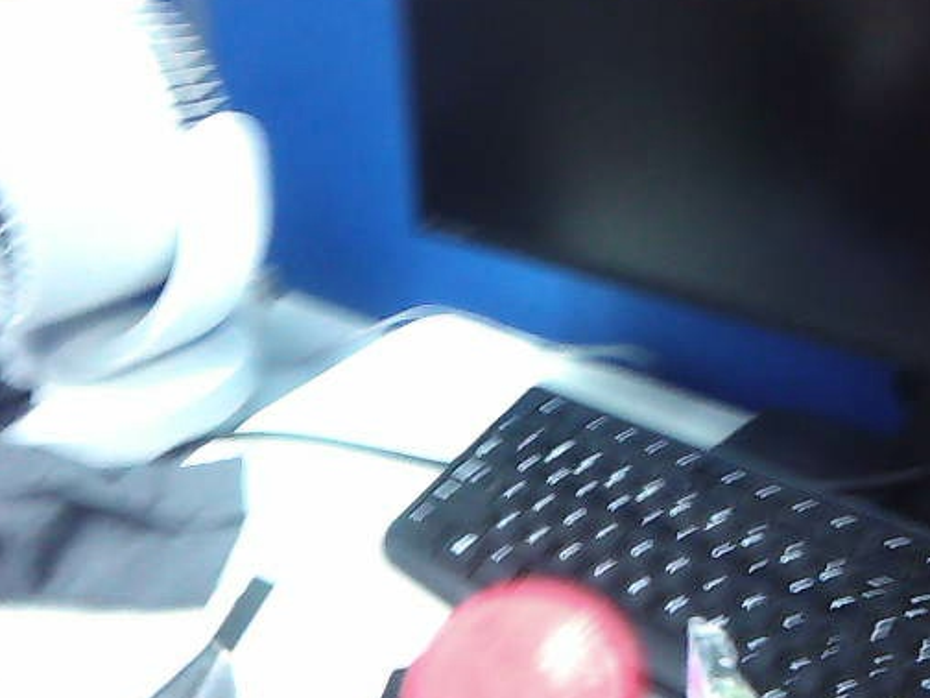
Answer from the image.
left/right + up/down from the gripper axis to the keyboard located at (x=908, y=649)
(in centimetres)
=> right 16.0, down 22.0
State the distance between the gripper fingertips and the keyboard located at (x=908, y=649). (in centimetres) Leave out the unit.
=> 32.2
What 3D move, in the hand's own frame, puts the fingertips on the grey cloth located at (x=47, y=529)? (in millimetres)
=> left 237, down 219, forward 232
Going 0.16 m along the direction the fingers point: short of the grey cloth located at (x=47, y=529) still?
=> yep
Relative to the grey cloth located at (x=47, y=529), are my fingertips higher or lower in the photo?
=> lower
